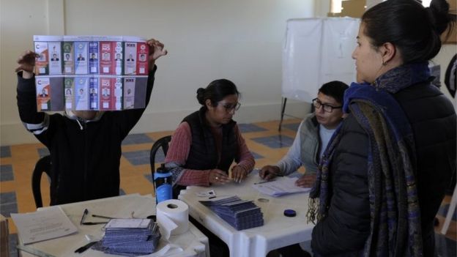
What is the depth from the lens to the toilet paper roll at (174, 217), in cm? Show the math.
Edge pixels: (168, 199), (168, 239)
True span across the line of sight ≈ 14.8 cm
Span in the image = 239 - 199 = 40 px
Focal length ≈ 410 px
Depth = focal length * true span / span in the image = 410 * 14.8 / 40 = 151.7 cm
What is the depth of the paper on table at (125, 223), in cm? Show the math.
Edge pixels: (106, 223), (150, 223)
True span across the line of sight ≈ 15.3 cm
Span in the image = 150 - 106 = 44 px
Depth = focal length * true span / span in the image = 410 * 15.3 / 44 = 142.6 cm
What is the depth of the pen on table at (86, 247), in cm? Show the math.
Edge pixels: (75, 253), (97, 241)
True span across the line of sight ≈ 8.8 cm
Span in the image = sqrt((97 - 75)^2 + (253 - 241)^2) = 25 px
Depth = focal length * true span / span in the image = 410 * 8.8 / 25 = 144.3 cm
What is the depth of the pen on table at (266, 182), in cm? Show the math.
Edge pixels: (253, 184), (275, 179)
True span across the line of sight ≈ 11.9 cm
Span in the image = sqrt((275 - 253)^2 + (184 - 179)^2) = 23 px
Depth = focal length * true span / span in the image = 410 * 11.9 / 23 = 212.1 cm
